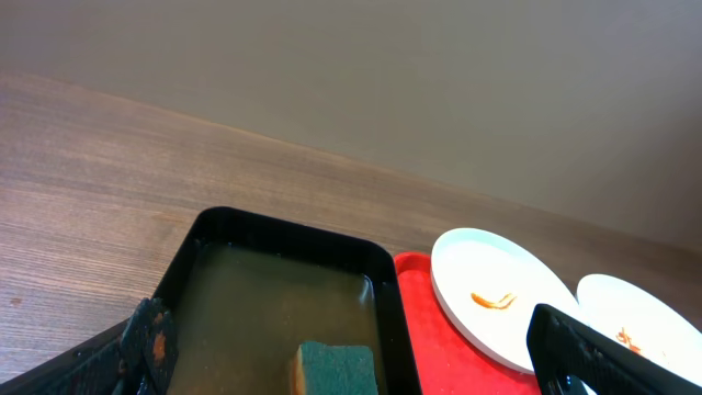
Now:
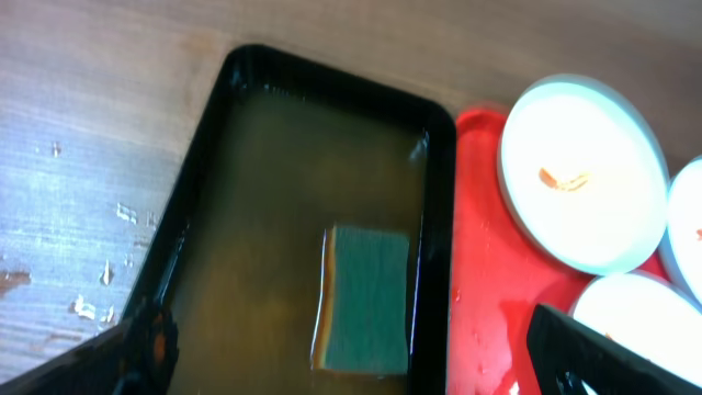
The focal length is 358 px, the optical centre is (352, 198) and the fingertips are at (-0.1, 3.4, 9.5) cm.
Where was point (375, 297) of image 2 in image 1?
out of view
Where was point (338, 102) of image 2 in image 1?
[291, 252]
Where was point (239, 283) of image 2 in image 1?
out of view
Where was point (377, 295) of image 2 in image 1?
out of view
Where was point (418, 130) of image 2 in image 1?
[360, 274]
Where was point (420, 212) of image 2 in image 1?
[376, 338]
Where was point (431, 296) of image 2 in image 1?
out of view
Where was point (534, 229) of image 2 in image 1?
[484, 341]
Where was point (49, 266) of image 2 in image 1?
out of view
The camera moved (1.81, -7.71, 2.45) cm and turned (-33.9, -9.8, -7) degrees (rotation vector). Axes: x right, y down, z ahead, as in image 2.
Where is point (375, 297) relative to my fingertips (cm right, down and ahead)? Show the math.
Match in image 1: out of view, so can't triangulate
Estimated depth: about 23.3 cm
Right of the camera = (x - centre x) * depth / focal length = (375 - 352) * 23.3 / 358 = 1.5 cm
Down from the camera = (y - centre y) * depth / focal length = (297 - 198) * 23.3 / 358 = 6.4 cm
Offset = (right, down, depth) - fingertips = (1.5, 6.4, 23.3) - (-0.1, 3.4, 9.5) = (1.6, 3.0, 13.8) cm
Between the fingers? no
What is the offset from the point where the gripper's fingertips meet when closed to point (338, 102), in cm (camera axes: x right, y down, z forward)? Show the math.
Match in image 1: (291, 252)
Lens distortion: small
Corrected for the turn = (291, 252) rotated by (33.9, 9.8, 7) degrees = (359, 25)
Parallax in y = 25 - 102 = -77 px
Pixels from centre = 25 - 198 = -173 px
Depth = (focal length * move down - pixels from centre * move ahead) / parallax = (358 * (-7.71) - (-173) * 2.45) / (-77) = (-2760.18 - (-423.85)) / (-77) = -2336.33 / (-77) = 30.3 cm
Right of the camera = (x - centre x) * depth / focal length = (338 - 352) * 30.3 / 358 = -1.2 cm
Down from the camera = (y - centre y) * depth / focal length = (102 - 198) * 30.3 / 358 = -8.1 cm
Offset = (right, down, depth) - fingertips = (-1.2, -8.1, 30.3) - (-0.1, 3.4, 9.5) = (-1.1, -11.5, 20.8) cm
Between the fingers? no
